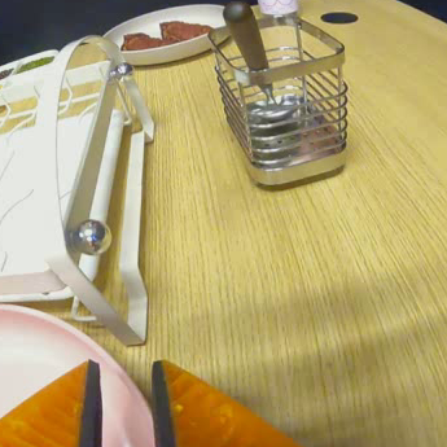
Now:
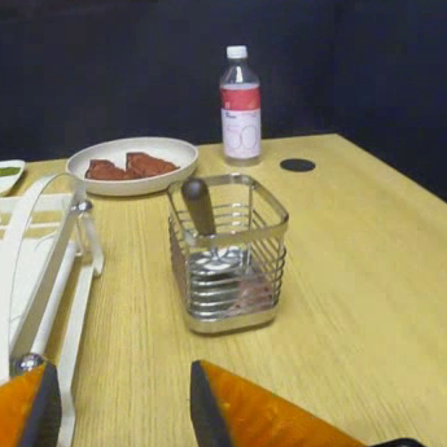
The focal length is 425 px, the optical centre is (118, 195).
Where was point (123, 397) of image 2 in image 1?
[194, 262]
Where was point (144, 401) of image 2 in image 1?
[217, 263]
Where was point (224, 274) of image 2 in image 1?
[284, 118]
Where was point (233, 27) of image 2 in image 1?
out of view
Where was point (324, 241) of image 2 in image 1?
[382, 90]
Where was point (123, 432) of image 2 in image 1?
[199, 309]
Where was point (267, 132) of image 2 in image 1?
out of view
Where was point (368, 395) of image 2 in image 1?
out of view
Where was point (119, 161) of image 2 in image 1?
[154, 32]
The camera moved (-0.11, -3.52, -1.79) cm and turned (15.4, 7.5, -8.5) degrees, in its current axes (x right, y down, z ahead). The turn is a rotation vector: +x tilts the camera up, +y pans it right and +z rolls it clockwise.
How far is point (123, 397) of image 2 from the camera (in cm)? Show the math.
In image 1: (194, 262)
Lens distortion: too large to triangulate
Estimated depth ≈ 23.8 cm
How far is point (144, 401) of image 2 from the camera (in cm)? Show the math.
In image 1: (217, 263)
Lens distortion: too large to triangulate
Estimated depth ≈ 23.3 cm
